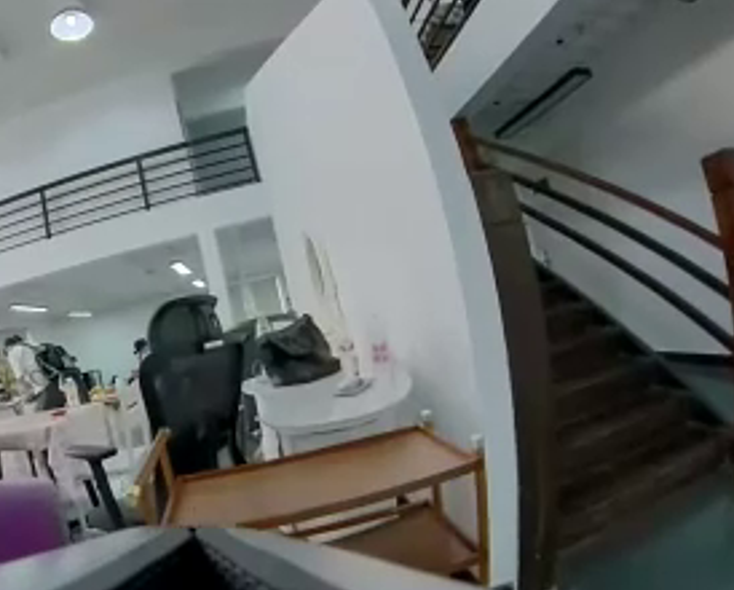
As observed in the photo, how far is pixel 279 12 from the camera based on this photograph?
15.345 feet

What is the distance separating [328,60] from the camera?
1.500 m

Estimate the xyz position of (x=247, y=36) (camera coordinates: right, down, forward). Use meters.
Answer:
(-1.244, -3.291, 4.575)

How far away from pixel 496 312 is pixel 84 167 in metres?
4.917

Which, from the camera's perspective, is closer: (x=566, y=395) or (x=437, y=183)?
(x=437, y=183)

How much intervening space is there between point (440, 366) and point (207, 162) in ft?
13.768

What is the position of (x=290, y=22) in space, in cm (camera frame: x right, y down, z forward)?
(-71.7, -347.5, 472.7)

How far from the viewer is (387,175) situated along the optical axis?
131.2 cm

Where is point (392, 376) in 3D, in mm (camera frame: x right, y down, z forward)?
(81, 241, 1246)

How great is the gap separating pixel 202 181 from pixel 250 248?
0.972 meters

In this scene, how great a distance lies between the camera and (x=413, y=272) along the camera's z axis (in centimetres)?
129.2

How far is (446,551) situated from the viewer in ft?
2.485

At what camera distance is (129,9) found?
4059 millimetres

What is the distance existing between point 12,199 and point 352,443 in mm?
5250

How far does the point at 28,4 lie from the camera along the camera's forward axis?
3.073 metres

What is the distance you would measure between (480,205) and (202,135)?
14.920 feet

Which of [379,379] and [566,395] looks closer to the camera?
[379,379]

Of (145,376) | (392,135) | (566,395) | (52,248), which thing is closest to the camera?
(145,376)

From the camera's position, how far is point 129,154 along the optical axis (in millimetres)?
4165

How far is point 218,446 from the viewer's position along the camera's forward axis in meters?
1.105

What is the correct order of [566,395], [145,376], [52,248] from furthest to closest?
[52,248] → [566,395] → [145,376]

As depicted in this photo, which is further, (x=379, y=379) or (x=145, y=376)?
(x=379, y=379)

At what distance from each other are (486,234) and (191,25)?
205.18 inches
